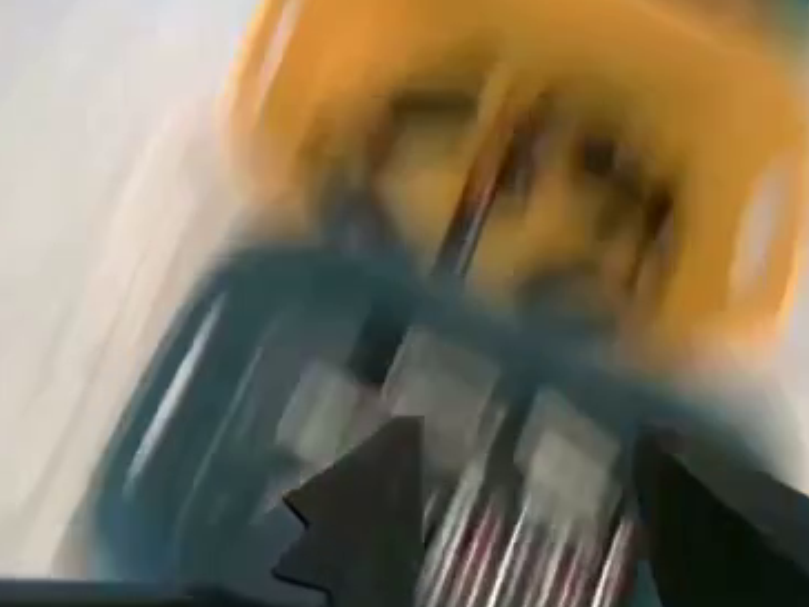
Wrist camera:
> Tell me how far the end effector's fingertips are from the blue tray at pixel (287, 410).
roughly 10.6 cm
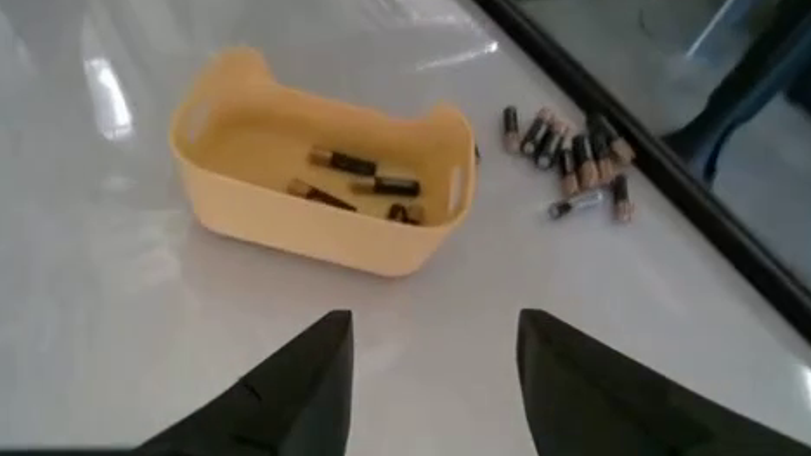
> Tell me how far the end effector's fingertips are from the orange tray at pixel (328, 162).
roughly 26.3 cm
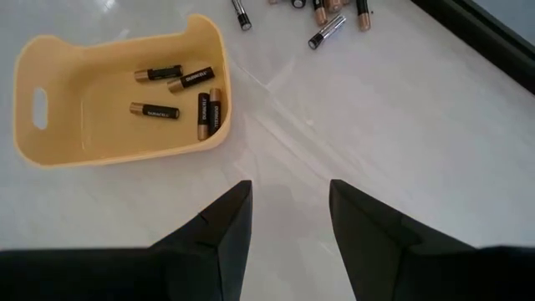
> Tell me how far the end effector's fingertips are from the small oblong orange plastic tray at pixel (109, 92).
roughly 22.6 cm
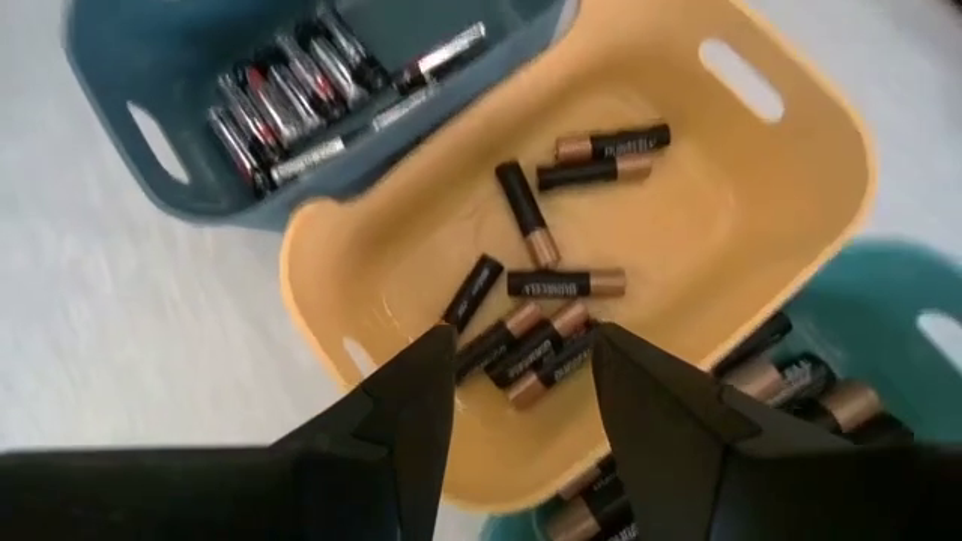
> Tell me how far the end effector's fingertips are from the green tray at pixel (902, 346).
roughly 12.7 cm
